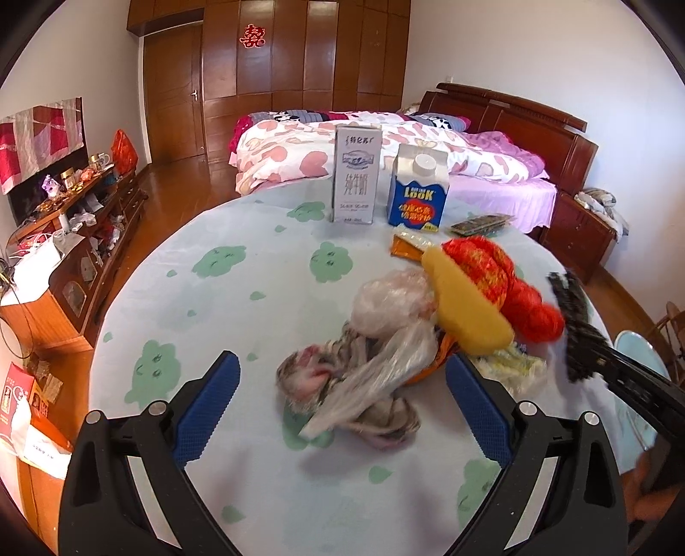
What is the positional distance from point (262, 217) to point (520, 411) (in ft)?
1.129

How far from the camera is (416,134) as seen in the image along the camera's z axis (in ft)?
4.152

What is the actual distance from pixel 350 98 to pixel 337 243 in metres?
3.449

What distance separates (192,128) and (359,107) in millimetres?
2251

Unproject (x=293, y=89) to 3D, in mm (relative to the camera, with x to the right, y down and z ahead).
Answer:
(-588, -2308, 2521)

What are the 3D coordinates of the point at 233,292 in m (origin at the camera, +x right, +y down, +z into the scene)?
(-0.101, 0.011, 0.231)

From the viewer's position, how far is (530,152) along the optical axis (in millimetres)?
1391

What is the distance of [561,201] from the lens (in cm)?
133.0

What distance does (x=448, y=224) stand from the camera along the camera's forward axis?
14.17 inches

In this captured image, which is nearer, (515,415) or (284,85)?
(515,415)

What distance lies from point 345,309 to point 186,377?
5.59 inches

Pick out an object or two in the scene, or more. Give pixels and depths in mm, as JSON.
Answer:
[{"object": "blue LOOK carton", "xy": [418, 188], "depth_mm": 315}, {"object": "yellow sponge", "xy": [465, 300], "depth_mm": 144}, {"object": "white milk carton", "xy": [356, 173], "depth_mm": 304}, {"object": "crumpled grey rag", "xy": [386, 419], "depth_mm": 137}, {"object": "round table", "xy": [240, 291], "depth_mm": 233}, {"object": "dark flat packet", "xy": [480, 223], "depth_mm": 344}]

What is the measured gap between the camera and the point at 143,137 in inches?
95.01

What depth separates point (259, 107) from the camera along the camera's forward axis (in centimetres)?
253.4

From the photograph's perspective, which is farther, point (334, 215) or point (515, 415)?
point (334, 215)

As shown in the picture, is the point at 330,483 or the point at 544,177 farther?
the point at 544,177

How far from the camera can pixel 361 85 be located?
2.764 metres

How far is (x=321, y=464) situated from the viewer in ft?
0.422
